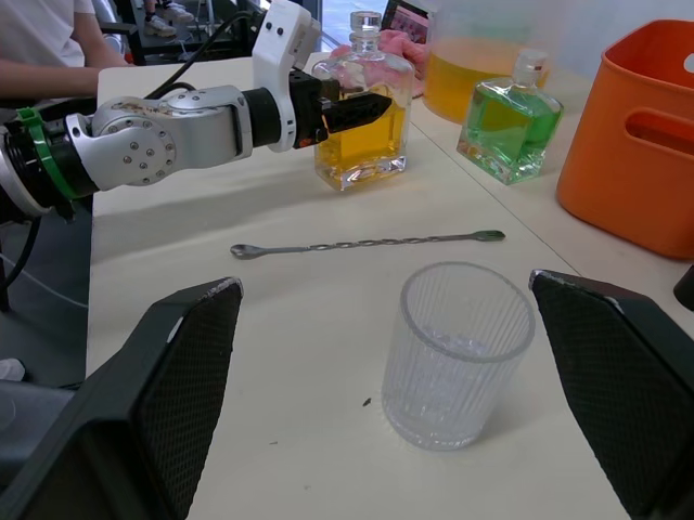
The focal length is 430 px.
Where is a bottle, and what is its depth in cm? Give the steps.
Pixel: (510, 127)
Edges: (472, 97), (555, 130)
Size in the image = sqrt((555 - 472)^2 + (130 - 97)^2) = 89 px
Actual size: about 9.6 cm
Distance from the camera = focal length * actual size / size in the image = 430 * 9.6 / 89 = 46.4 cm
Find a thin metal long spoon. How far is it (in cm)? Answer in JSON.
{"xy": [244, 251], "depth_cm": 36.4}
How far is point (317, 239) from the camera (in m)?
0.39
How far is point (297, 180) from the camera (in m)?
0.46
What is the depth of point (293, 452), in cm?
24.5
